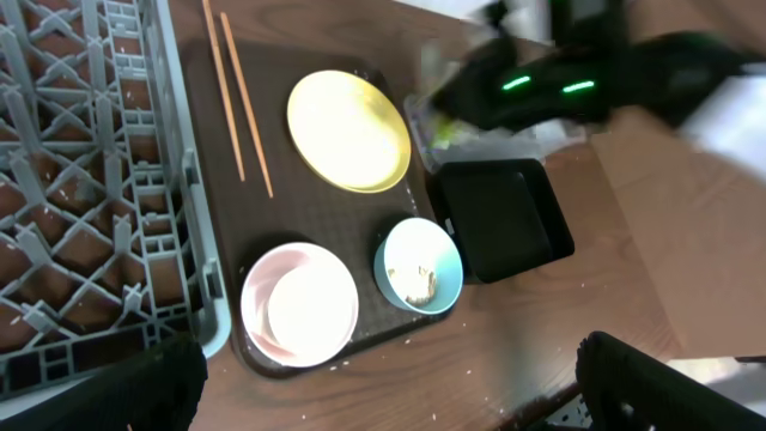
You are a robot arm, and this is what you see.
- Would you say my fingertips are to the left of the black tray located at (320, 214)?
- No.
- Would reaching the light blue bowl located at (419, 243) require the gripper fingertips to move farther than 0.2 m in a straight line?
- Yes.
